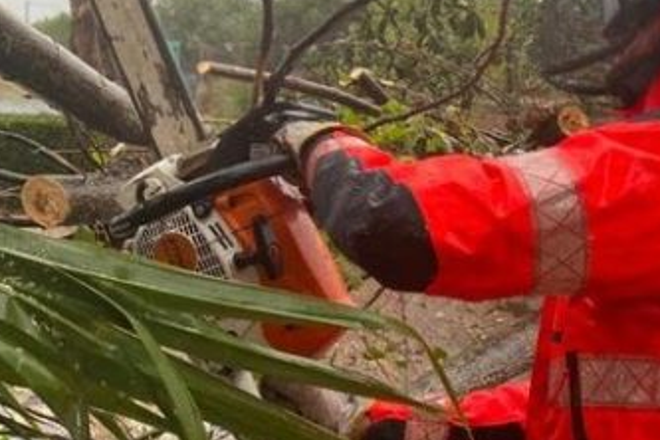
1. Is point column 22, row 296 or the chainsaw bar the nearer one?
Point column 22, row 296
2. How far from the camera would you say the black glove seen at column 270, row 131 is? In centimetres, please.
246 cm
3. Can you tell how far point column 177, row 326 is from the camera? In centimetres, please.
202 cm
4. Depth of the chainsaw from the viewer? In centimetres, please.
249 cm
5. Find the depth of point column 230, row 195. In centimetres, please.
241 cm
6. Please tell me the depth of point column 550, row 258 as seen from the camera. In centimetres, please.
218 cm
